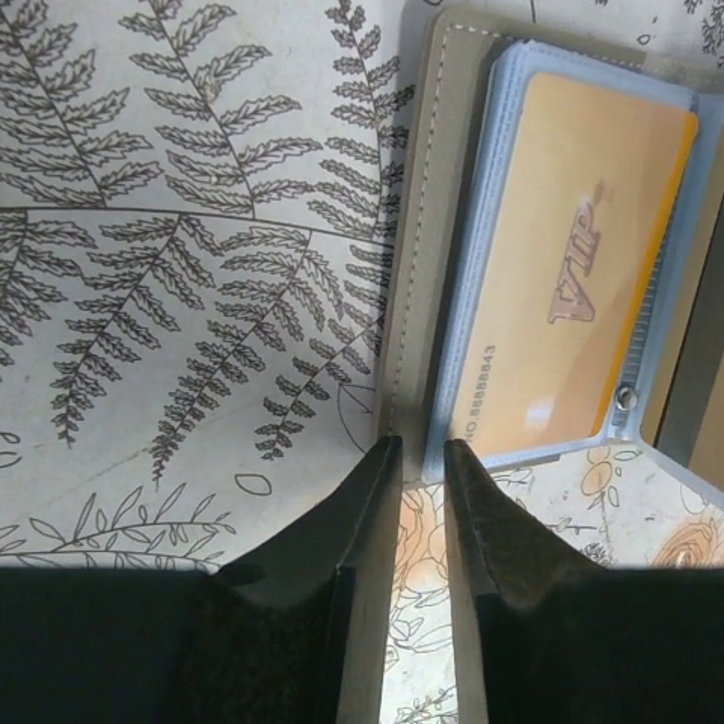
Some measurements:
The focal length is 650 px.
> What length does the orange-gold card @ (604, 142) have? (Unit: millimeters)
83
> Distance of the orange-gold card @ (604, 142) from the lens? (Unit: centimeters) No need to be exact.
14
